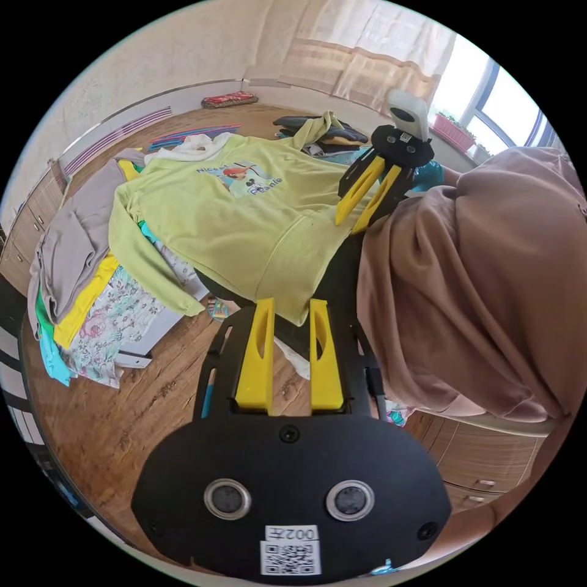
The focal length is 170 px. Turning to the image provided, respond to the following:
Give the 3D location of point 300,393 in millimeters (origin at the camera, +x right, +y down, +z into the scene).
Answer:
(16, 416, 692)

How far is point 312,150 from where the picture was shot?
0.503 m

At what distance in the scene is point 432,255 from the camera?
12.5 centimetres

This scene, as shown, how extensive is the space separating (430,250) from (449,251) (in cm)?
1.9

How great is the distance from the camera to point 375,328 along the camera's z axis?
167 millimetres

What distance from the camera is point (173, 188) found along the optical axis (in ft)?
0.866

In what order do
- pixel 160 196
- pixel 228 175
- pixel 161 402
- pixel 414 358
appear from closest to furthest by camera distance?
1. pixel 414 358
2. pixel 160 196
3. pixel 228 175
4. pixel 161 402

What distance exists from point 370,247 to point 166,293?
0.465 metres

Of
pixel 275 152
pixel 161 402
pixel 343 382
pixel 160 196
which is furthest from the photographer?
pixel 161 402

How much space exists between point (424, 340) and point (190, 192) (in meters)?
0.458

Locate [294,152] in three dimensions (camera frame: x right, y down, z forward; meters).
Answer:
(-0.008, -0.466, 0.437)

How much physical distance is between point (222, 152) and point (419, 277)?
58.8 cm

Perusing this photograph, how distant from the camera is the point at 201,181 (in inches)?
12.00

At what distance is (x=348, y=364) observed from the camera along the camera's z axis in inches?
2.94

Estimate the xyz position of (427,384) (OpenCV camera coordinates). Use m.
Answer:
(0.131, 0.086, 0.132)

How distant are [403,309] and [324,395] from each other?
0.132m

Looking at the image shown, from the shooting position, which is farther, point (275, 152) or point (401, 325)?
point (275, 152)

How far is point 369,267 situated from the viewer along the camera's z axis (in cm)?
18.1

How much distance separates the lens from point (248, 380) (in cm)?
6.8

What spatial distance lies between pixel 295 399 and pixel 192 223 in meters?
0.732

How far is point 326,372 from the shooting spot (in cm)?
7.2

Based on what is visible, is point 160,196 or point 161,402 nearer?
point 160,196
